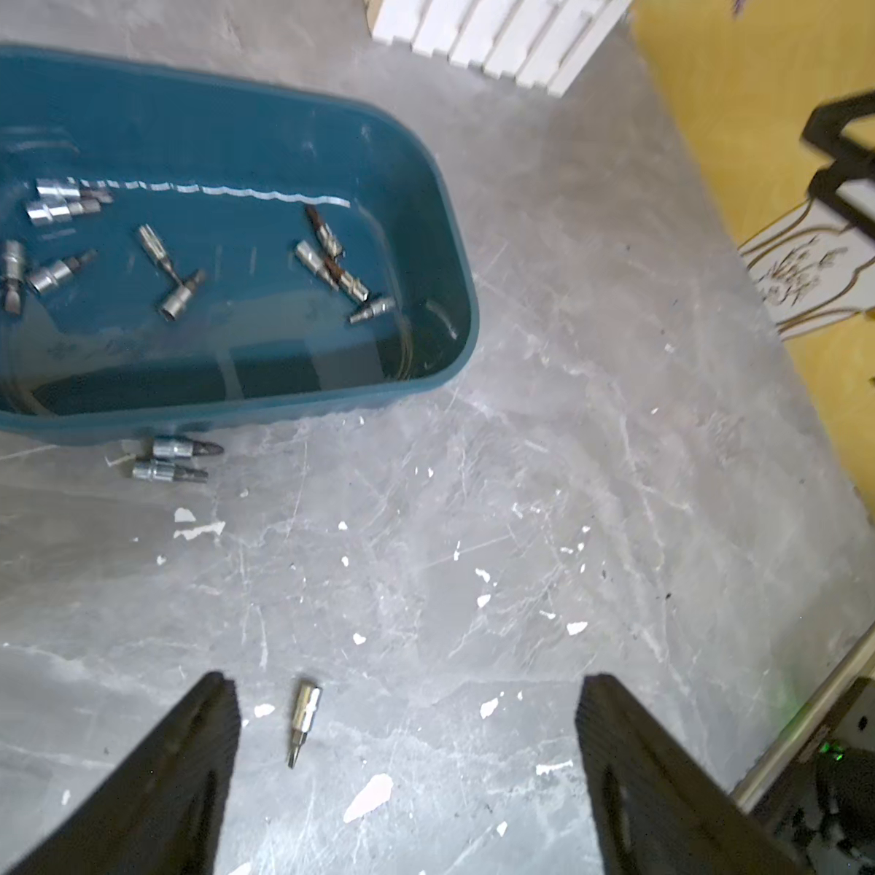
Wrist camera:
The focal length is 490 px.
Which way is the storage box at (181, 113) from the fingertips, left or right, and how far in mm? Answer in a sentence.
The arm's lateral step to align the jaws with the storage box at (181, 113) is 114 mm left.

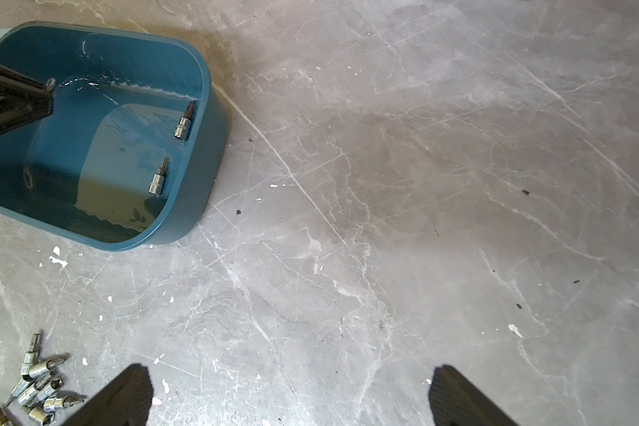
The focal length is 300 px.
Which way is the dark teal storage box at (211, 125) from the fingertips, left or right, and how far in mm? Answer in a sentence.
The arm's lateral step to align the jaws with the dark teal storage box at (211, 125) is 60 mm left.

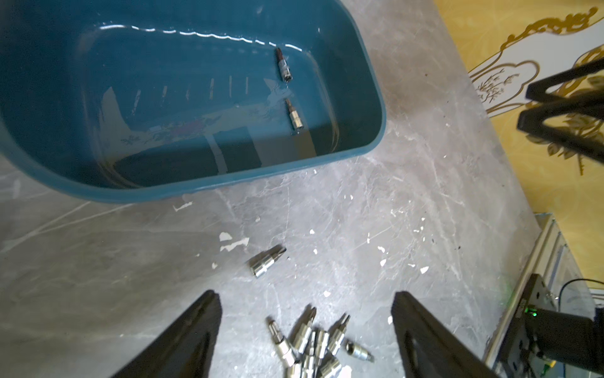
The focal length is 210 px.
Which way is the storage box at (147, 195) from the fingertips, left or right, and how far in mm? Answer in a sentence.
The arm's lateral step to align the jaws with the storage box at (147, 195) is 77 mm left.

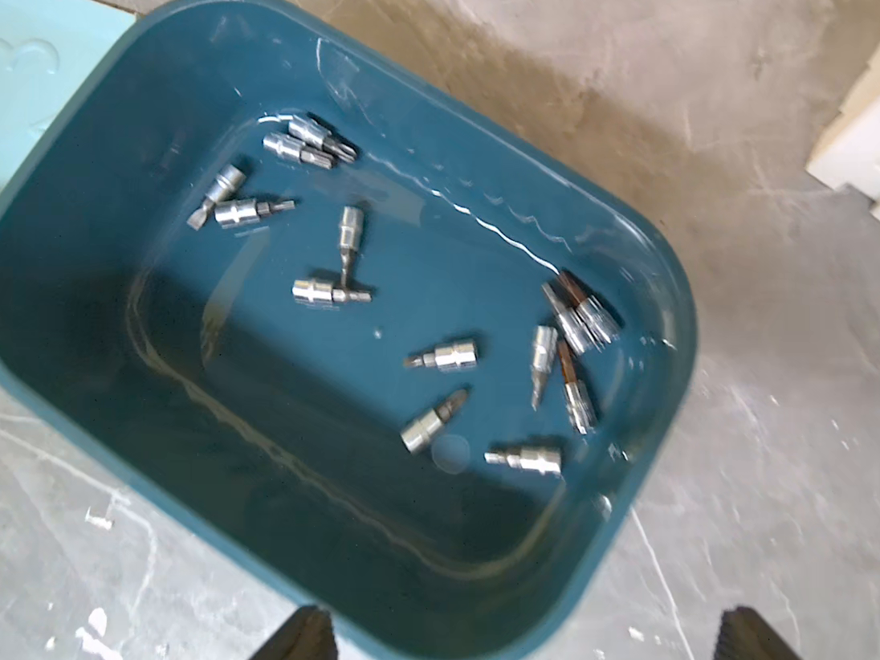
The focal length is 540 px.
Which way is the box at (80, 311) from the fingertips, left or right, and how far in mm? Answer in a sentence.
The arm's lateral step to align the jaws with the box at (80, 311) is 195 mm left.

